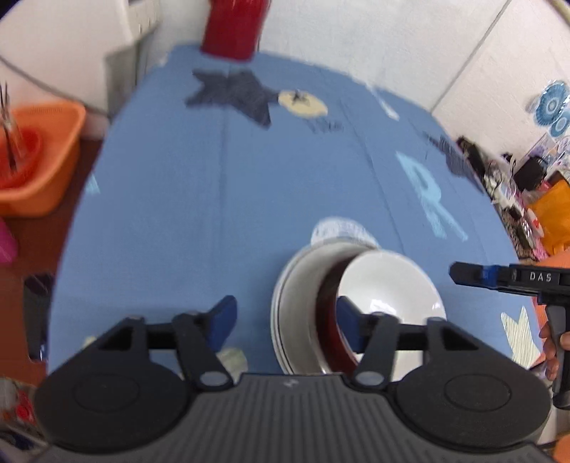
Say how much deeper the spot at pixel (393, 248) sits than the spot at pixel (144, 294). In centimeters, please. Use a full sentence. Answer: Taking the spot at pixel (144, 294) as the reference, the spot at pixel (393, 248) is farther away by 13.8 centimeters.
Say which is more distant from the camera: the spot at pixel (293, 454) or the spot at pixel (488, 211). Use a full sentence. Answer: Between the spot at pixel (293, 454) and the spot at pixel (488, 211), the object deeper in the scene is the spot at pixel (488, 211).
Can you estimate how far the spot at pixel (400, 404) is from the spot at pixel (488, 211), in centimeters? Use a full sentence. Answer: The distance of the spot at pixel (488, 211) from the spot at pixel (400, 404) is about 69.5 centimeters.
